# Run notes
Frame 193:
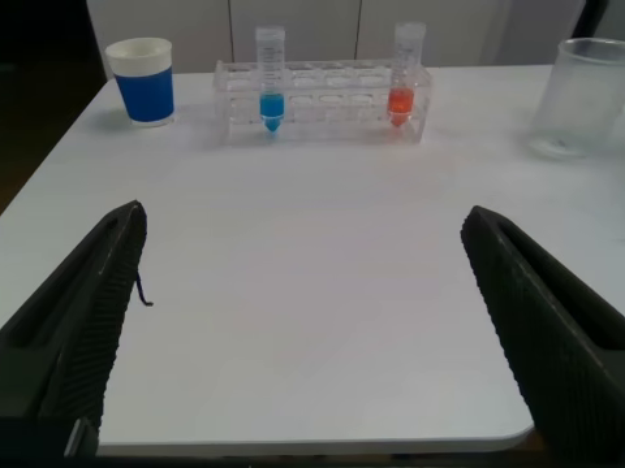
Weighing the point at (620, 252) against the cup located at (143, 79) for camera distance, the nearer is the point at (620, 252).
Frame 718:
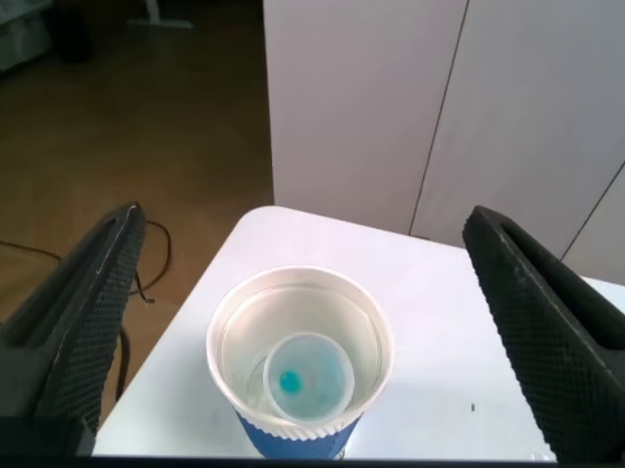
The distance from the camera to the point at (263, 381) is 163 millimeters.
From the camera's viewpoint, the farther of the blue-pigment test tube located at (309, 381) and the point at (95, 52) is the point at (95, 52).
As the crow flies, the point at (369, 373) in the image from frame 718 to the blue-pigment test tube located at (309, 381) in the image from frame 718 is 25 millimeters.
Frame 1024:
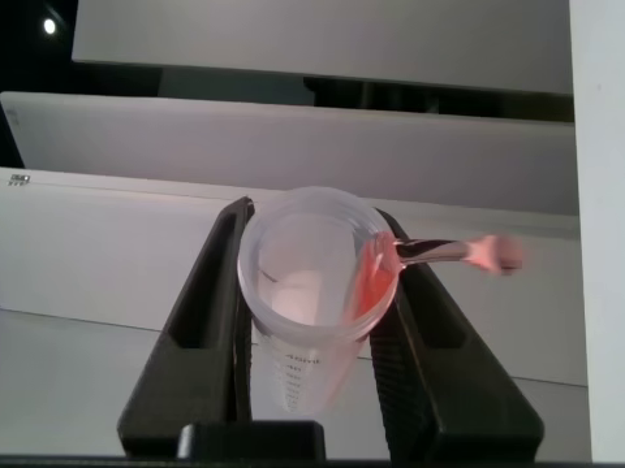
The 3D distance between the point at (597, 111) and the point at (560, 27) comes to 1316 millimeters.
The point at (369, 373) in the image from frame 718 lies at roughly 174 millimeters from the camera.
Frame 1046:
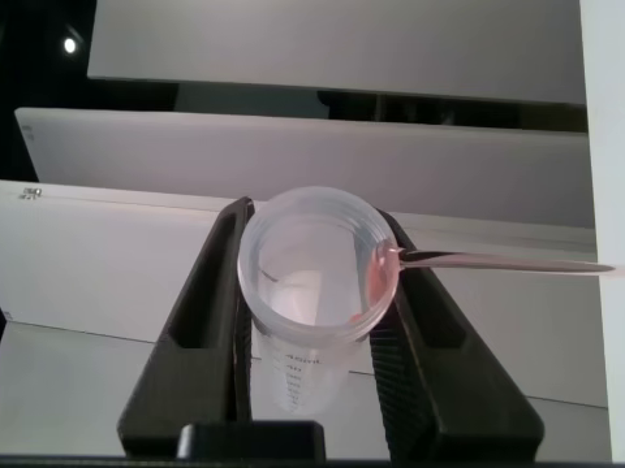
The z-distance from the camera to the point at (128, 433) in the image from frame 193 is 236 millimeters.
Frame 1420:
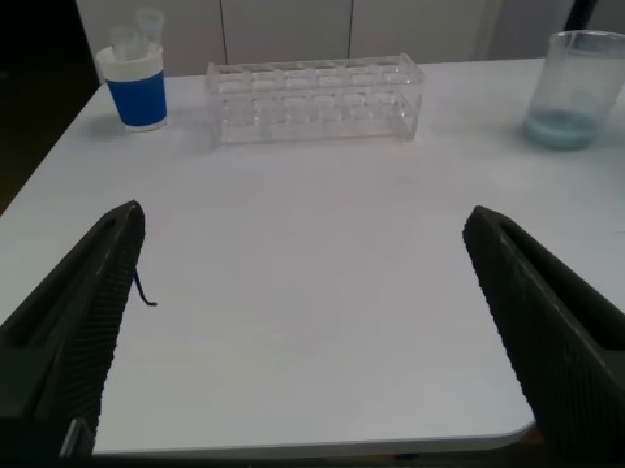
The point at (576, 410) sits 80 millimeters from the camera.
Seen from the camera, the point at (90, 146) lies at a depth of 487 millimeters.
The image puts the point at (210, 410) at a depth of 251 millimeters.
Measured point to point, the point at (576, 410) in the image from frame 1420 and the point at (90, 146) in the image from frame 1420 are 535 millimeters apart.
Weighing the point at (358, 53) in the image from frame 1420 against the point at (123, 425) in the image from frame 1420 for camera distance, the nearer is the point at (123, 425) in the image from frame 1420.
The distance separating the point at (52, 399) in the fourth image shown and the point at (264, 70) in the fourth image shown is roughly 1152 millimeters.
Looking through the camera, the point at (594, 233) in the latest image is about 386 millimeters away.
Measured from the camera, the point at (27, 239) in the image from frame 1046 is 912 millimeters away.
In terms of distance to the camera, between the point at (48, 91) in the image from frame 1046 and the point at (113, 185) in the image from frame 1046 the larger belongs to the point at (48, 91) in the image from frame 1046.
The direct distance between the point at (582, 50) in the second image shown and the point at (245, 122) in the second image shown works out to 1320 millimeters.
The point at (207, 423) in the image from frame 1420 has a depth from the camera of 245 millimeters.
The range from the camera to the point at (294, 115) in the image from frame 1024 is 996 millimeters.
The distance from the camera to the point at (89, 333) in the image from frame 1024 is 1068 millimeters.
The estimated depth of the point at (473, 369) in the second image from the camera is 266 millimeters.
